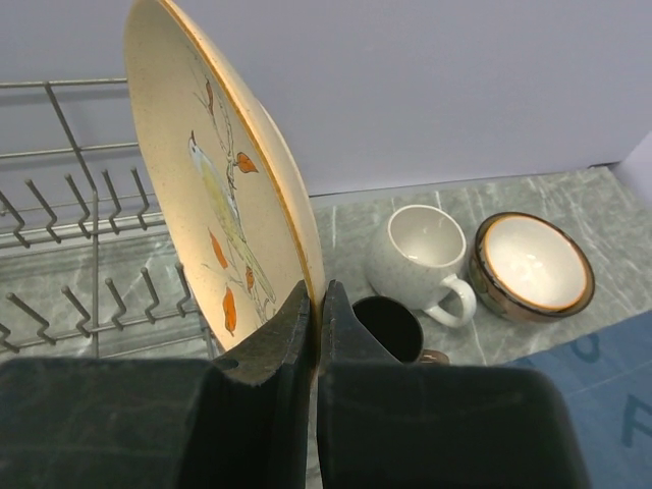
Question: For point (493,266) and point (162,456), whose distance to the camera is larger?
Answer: point (493,266)

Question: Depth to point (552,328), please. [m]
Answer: 0.449

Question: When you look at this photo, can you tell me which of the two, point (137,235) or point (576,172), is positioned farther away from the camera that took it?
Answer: point (576,172)

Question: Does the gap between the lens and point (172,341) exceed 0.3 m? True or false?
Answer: True

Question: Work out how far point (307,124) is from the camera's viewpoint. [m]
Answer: 0.427

